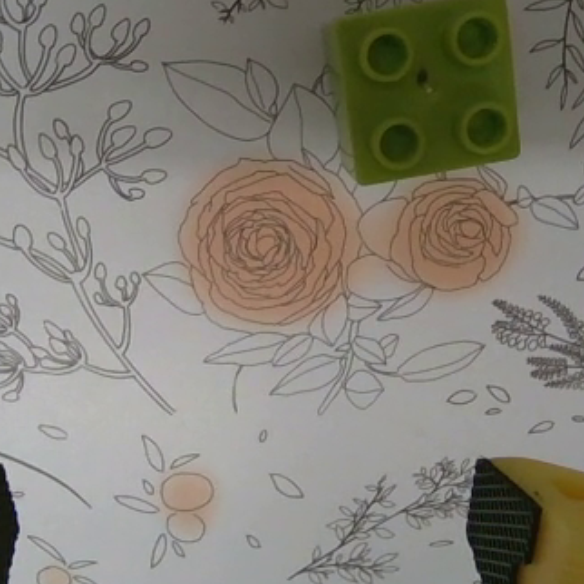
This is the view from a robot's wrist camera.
What's the actual width across the small green brick?
That'd be about 0.032 metres.
Report the depth value at the small green brick.
I'd say 0.132 metres.
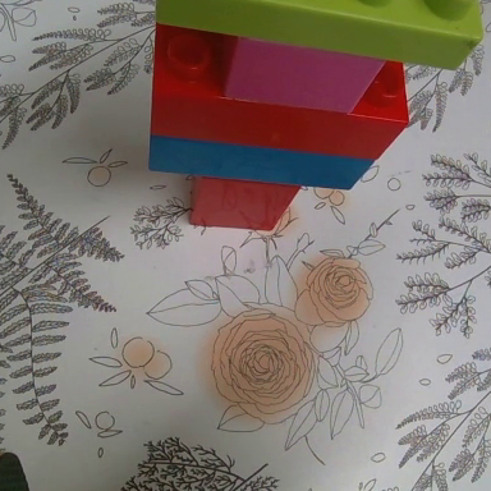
Report the depth value at the magenta brick located at (270, 73).
I'd say 0.106 metres.
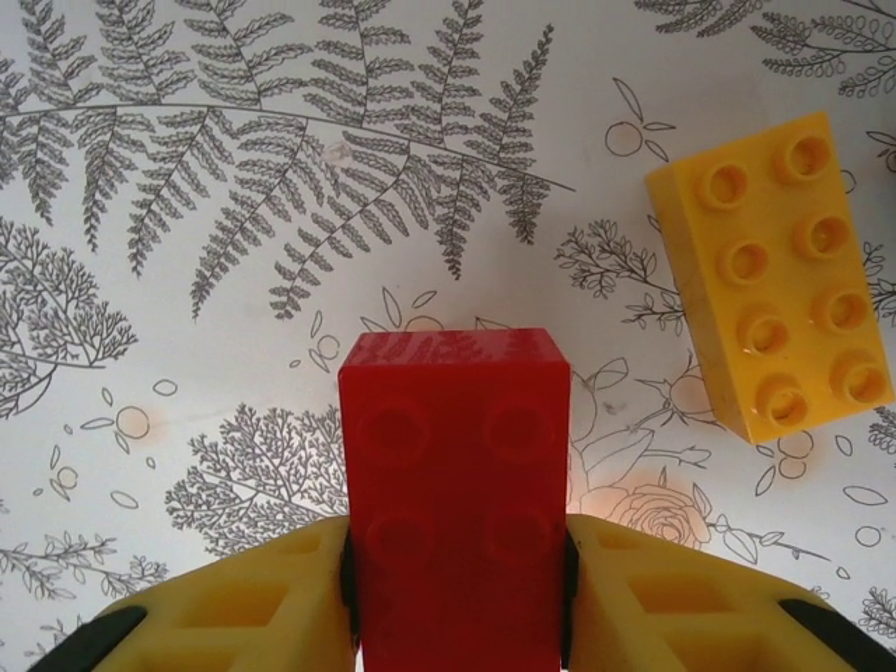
Report the depth value at the yellow-orange brick located at (763, 252).
I'd say 0.108 metres.
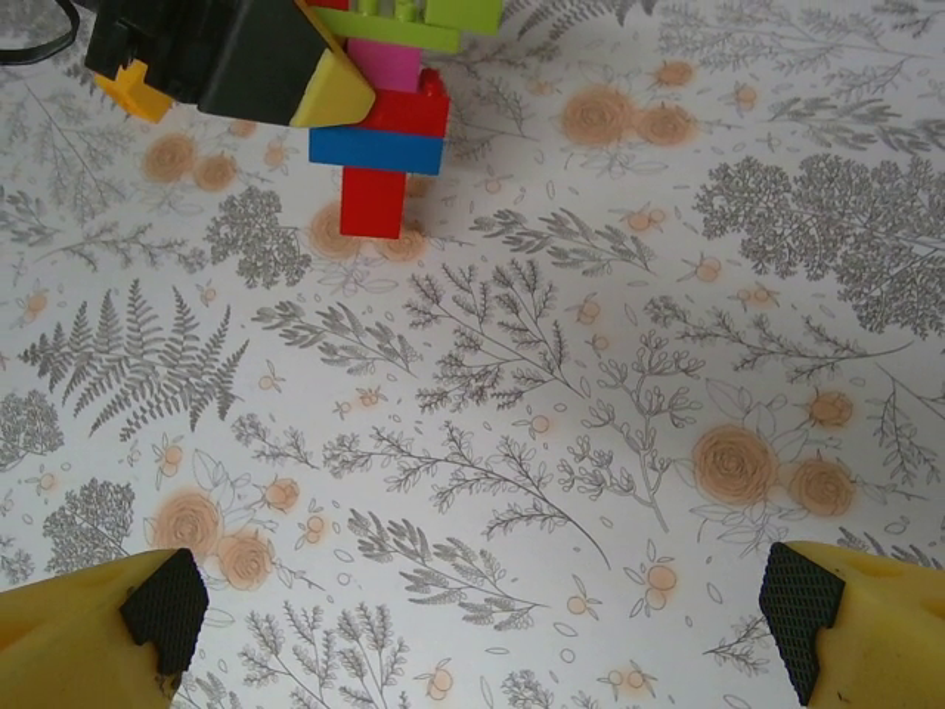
Report the depth value at the blue brick located at (346, 146).
I'd say 0.270 metres.
